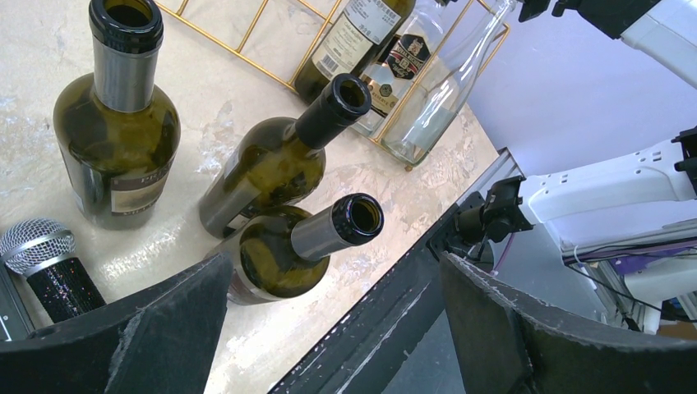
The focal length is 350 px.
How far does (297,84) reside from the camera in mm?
542

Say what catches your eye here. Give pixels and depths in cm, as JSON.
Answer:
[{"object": "microphone", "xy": [45, 258], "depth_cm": 30.3}]

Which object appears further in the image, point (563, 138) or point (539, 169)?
point (539, 169)

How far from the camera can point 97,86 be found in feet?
0.633

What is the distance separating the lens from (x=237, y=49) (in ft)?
1.645

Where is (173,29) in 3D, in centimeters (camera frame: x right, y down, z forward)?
(-24.7, -23.4, 47.9)

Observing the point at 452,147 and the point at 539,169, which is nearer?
the point at 452,147

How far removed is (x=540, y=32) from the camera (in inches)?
27.02

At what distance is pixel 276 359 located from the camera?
0.424 m

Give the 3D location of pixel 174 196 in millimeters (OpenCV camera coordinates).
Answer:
(-213, -4, 417)

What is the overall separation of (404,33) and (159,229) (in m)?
0.417

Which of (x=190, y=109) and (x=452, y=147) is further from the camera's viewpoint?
(x=452, y=147)

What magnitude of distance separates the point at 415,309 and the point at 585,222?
518 mm

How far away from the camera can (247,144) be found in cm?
28.0

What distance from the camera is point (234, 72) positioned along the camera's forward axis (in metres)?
0.510

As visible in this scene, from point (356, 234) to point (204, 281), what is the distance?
90 mm

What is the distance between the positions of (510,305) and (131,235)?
1.333ft

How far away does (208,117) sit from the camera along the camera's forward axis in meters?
0.469
